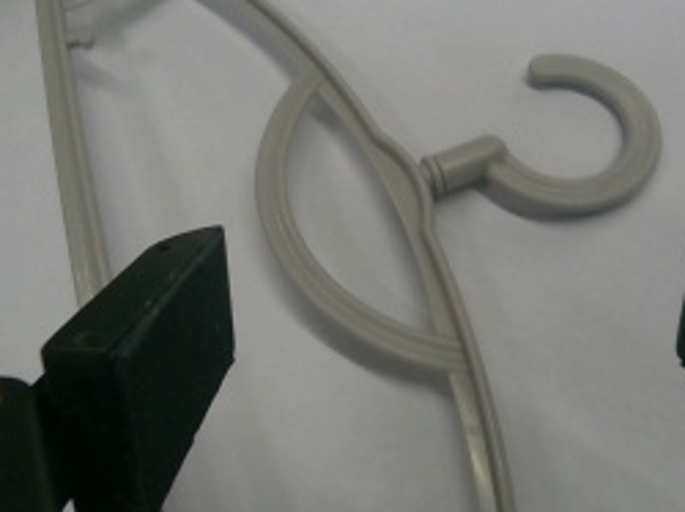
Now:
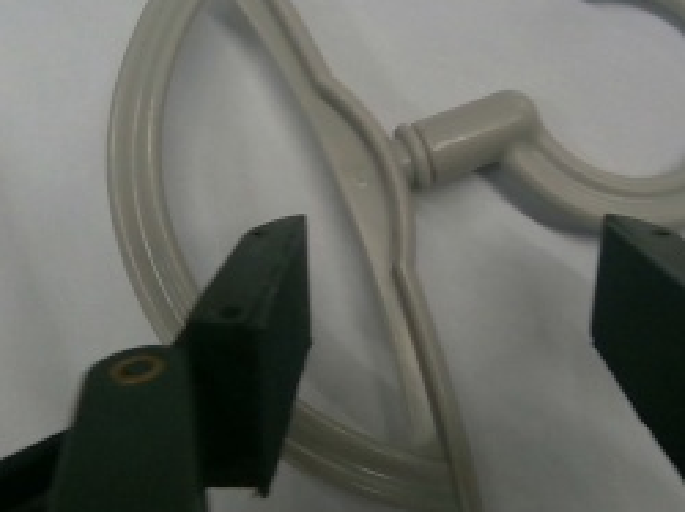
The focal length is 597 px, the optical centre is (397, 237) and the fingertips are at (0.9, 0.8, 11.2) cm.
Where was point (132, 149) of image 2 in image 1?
[271, 185]
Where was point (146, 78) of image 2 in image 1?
[274, 146]
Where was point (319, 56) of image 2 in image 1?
[374, 127]
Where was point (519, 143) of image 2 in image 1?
[495, 163]
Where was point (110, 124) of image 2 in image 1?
[256, 174]
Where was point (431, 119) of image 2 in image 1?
[442, 152]
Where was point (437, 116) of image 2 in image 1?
[445, 150]
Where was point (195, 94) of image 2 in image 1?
[301, 157]
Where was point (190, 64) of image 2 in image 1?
[297, 141]
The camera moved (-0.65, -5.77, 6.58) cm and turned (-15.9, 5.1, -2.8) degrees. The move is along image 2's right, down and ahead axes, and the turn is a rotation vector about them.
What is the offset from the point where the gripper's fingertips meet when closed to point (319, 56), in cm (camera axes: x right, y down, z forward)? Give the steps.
In image 1: (374, 127)
Lens distortion: small
With the camera's turn undone = (374, 127) rotated by (15.9, -5.1, 2.8) degrees = (326, -63)
Shift in y = -63 − 56 = -119 px
Pixels from centre = -63 − 237 = -300 px
Depth = (focal length × move down − pixels from centre × move ahead) / shift = (597 × (-5.77) − (-300) × 6.58) / (-119) = (-3444.69 − (-1974)) / (-119) = -1470.69 / (-119) = 12.4 cm
Right of the camera = (x − centre x) × depth / focal length = (319 − 397) × 12.4 / 597 = -1.6 cm
Down from the camera = (y − centre y) × depth / focal length = (56 − 237) × 12.4 / 597 = -3.8 cm
From the fingertips = (right, down, depth) − fingertips = (-1.6, -3.8, 12.4) − (0.9, 0.8, 11.2) = (-2.5, -4.6, 1.2) cm
Is that point where the fingertips would close? no
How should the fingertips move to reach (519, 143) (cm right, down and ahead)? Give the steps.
In image 1: (495, 163)
Lens distortion: small
With the camera's turn undone = (495, 163) rotated by (15.9, -5.1, 2.8) degrees = (454, -10)
Shift in y = -10 − 143 = -153 px
Pixels from centre = -10 − 237 = -247 px
Depth = (focal length × move down − pixels from centre × move ahead) / shift = (597 × (-5.77) − (-247) × 6.58) / (-153) = (-3444.69 − (-1625.26)) / (-153) = -1819.43 / (-153) = 11.9 cm
Right of the camera = (x − centre x) × depth / focal length = (519 − 397) × 11.9 / 597 = 2.4 cm
Down from the camera = (y − centre y) × depth / focal length = (143 − 237) × 11.9 / 597 = -1.9 cm
From the fingertips = (right, down, depth) − fingertips = (2.4, -1.9, 11.9) − (0.9, 0.8, 11.2) = (1.5, -2.7, 0.7) cm
Is that point where the fingertips would close? no
